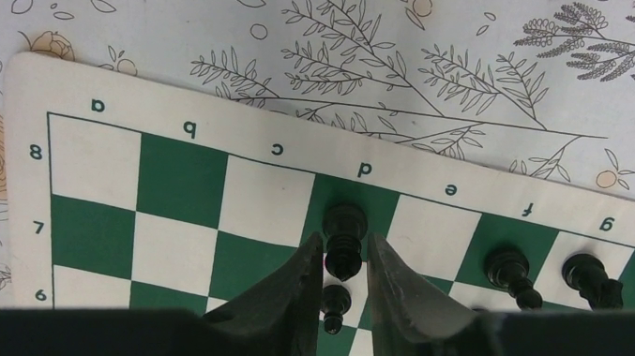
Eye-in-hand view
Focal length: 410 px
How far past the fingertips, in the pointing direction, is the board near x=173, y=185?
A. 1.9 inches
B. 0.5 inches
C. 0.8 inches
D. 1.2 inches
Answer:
D
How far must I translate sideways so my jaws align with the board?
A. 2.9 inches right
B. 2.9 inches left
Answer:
B
